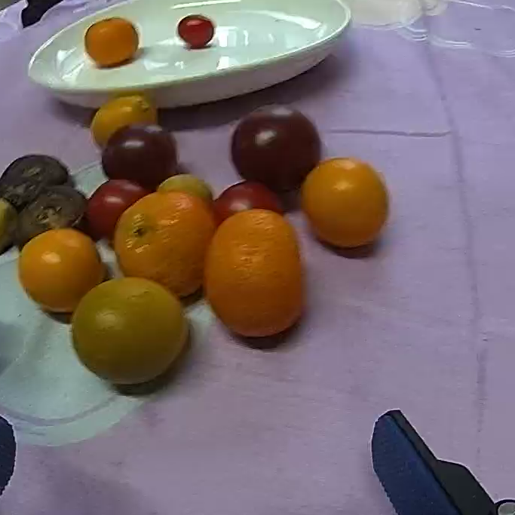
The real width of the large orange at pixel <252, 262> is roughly 33 millimeters.
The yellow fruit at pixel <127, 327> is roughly 39 millimeters across.
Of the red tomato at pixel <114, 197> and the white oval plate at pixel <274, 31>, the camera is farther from the white oval plate.
